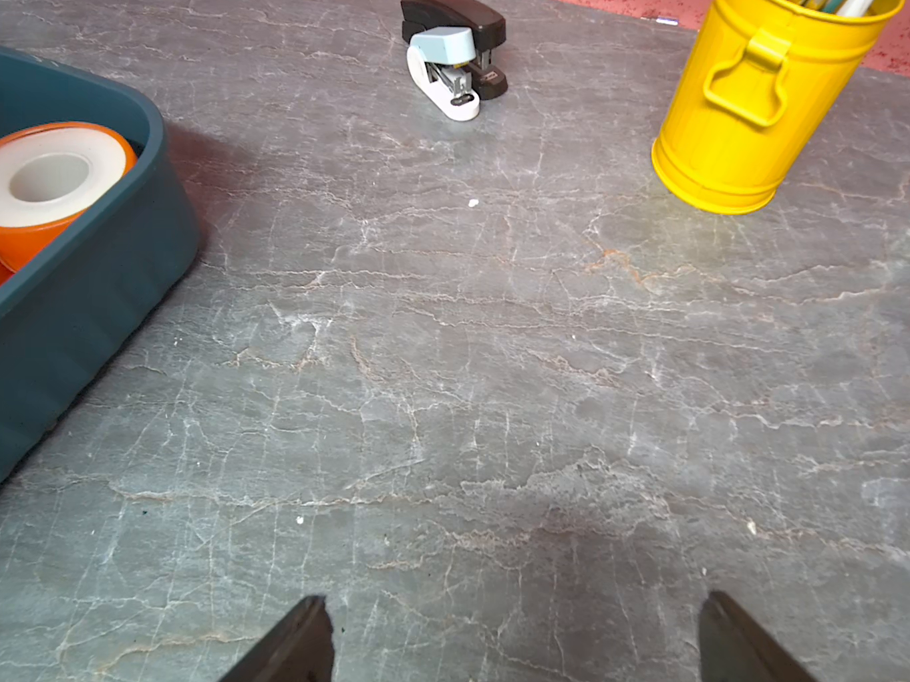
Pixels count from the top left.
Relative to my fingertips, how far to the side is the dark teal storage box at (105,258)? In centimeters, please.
Maybe 17.4 cm left.
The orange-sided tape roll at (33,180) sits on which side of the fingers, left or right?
Left.
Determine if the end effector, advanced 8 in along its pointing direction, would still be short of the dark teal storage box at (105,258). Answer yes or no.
No
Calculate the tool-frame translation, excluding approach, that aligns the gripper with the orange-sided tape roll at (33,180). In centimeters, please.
Move the gripper 22.4 cm left and 6.6 cm up.
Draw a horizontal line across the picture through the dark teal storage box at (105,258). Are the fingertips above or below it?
In the picture, the fingertips are below the dark teal storage box at (105,258).
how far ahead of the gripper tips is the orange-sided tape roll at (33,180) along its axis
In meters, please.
It's 0.159 m.
